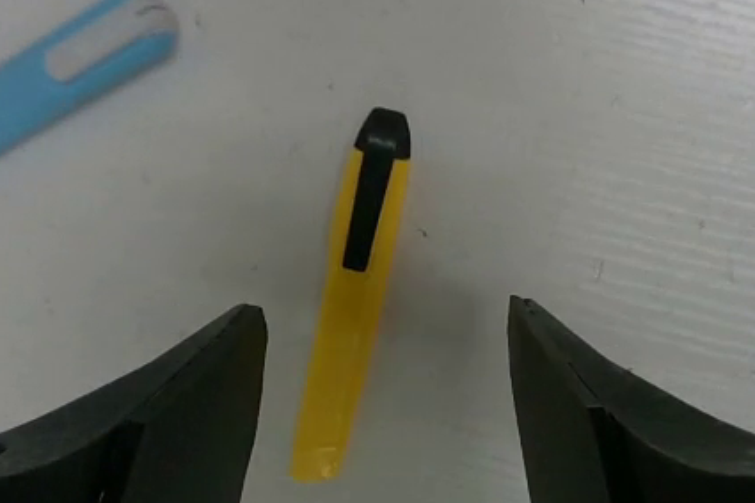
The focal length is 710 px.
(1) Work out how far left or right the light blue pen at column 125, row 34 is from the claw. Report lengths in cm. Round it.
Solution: left 6
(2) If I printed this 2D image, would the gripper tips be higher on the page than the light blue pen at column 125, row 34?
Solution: no
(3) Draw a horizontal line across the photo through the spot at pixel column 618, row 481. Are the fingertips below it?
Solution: no
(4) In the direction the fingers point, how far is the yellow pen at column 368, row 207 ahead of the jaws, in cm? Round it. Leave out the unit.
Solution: 3
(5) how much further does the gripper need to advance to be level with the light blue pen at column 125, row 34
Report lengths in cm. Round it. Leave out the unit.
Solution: 7
